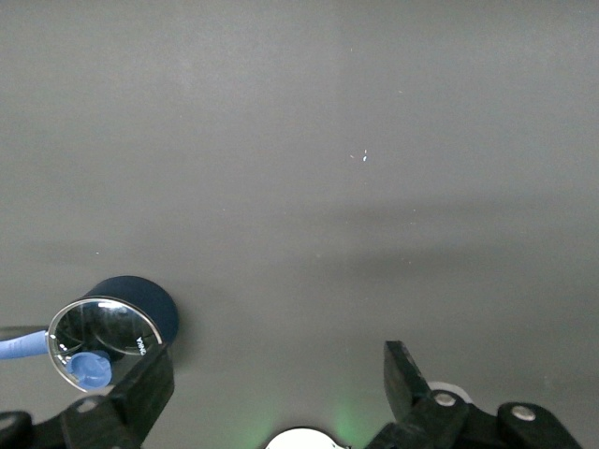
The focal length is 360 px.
(1) From where the camera sits, does the dark cup at pixel [113, 327] lie nearer than the spot at pixel [507, 398]?
Solution: yes
(2) Depth-wise, the spot at pixel [554, 261] or the spot at pixel [484, 42]: which comes first? Reply in plain English.
Solution: Comparing how far the spot at pixel [554, 261] and the spot at pixel [484, 42] are from the camera, the nearer is the spot at pixel [484, 42].
(3) Depth estimate for the spot at pixel [85, 113], please. Reply in plain English.
Solution: The spot at pixel [85, 113] is at a depth of 515 millimetres.
(4) How much farther away does the spot at pixel [235, 325] sit than the spot at pixel [378, 37]? Reply in plain English.
Solution: The distance from the camera to the spot at pixel [235, 325] minus the distance to the spot at pixel [378, 37] comes out to 128 millimetres.
